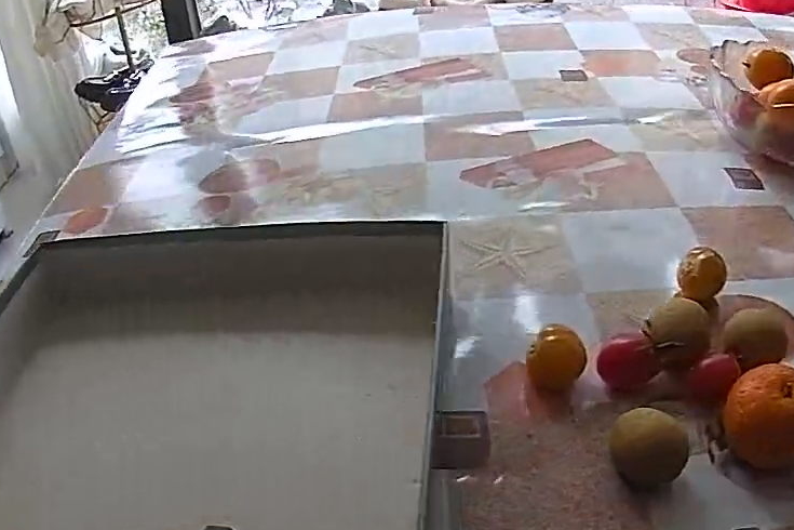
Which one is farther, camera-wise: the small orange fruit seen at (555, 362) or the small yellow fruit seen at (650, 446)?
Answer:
The small orange fruit.
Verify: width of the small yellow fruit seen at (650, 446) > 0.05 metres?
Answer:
Nope.
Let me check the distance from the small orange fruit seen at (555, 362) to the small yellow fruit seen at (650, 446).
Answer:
~5.0 centimetres.
